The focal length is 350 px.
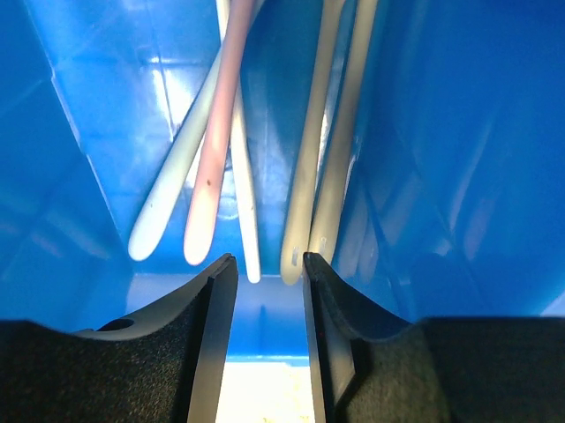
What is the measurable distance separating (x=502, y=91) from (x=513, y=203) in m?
0.022

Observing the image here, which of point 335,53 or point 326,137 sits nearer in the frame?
point 335,53

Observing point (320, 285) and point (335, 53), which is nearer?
point (320, 285)

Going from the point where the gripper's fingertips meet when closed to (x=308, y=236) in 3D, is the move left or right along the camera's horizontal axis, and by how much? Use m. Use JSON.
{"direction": "right", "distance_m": 0.020}

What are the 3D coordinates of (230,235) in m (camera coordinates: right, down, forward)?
(-0.031, 0.011, 0.197)

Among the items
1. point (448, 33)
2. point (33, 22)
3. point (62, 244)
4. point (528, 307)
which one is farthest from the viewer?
point (62, 244)

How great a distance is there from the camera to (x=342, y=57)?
0.425 feet

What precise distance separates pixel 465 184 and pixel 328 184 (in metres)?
0.089

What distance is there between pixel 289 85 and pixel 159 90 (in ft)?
0.171

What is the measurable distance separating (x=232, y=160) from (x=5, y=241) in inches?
3.48

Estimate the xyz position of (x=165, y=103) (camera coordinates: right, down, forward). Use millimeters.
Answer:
(-50, -47, 142)

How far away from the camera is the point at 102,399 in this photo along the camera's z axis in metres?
0.047

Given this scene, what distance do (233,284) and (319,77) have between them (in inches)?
3.45

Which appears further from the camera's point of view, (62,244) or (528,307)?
(62,244)

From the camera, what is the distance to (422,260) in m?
0.100

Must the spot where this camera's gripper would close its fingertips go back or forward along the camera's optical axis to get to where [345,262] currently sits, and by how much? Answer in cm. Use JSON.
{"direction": "forward", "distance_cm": 3.6}

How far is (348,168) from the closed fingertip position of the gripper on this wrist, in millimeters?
55

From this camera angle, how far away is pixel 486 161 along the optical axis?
7.1 centimetres

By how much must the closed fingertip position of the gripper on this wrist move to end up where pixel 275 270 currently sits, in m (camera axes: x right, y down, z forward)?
(0.001, 0.016, 0.070)

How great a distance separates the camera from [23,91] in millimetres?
120

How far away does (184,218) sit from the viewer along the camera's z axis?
187mm

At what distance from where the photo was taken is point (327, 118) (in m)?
0.144

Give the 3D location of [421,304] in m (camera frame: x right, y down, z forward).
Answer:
(0.040, 0.026, 0.101)

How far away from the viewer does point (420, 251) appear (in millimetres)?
101

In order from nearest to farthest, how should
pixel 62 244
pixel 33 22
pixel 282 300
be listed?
pixel 33 22 < pixel 62 244 < pixel 282 300

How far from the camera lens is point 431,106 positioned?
93mm

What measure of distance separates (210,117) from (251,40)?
0.106ft
